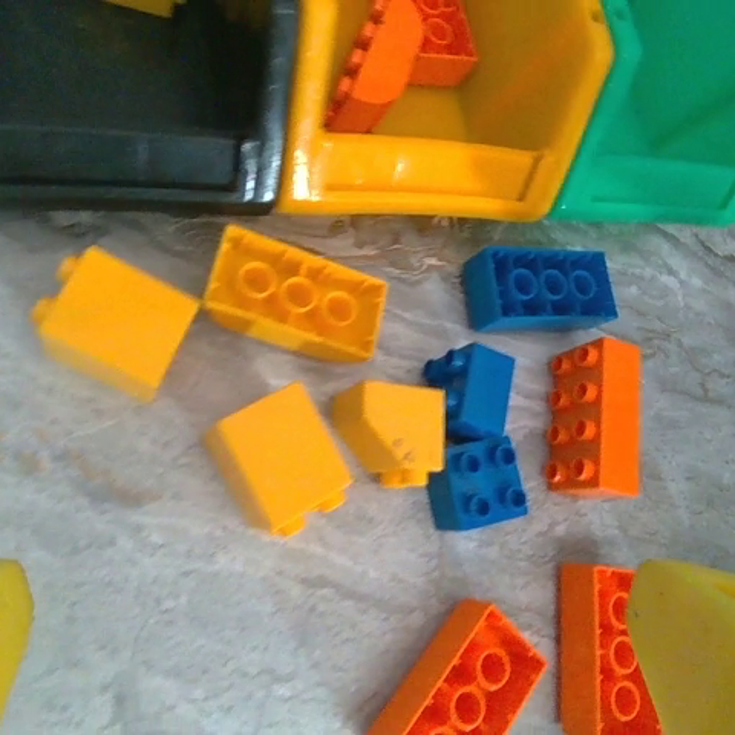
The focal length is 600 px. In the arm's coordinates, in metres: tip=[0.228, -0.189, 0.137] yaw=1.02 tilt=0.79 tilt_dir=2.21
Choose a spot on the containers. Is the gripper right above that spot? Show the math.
Containers: at (412, 170)
Going straight down, the gripper lands at: (202, 565)
Offset right in the image ~ 0.064 m
Offset up in the image ~ 0.140 m
Image right, in the arm's axes = (cos(yaw), sin(yaw)) = (cos(1.02), sin(1.02)) = (0.523, 0.852)
Image up, in the arm's axes = (-sin(yaw), cos(yaw)) = (-0.852, 0.523)
Move = offset right * image right + offset up * image up = 0.064 * (0.523, 0.852) + 0.140 * (-0.852, 0.523) = (-0.086, 0.128) m
New position = tip + move = (0.228, -0.189) + (-0.086, 0.128) = (0.142, -0.061) m
Length of the move = sqrt((-0.086)**2 + 0.128**2) = 0.154 m
Lined up (within 0.02 m)? 0.154 >= 0.02, so no
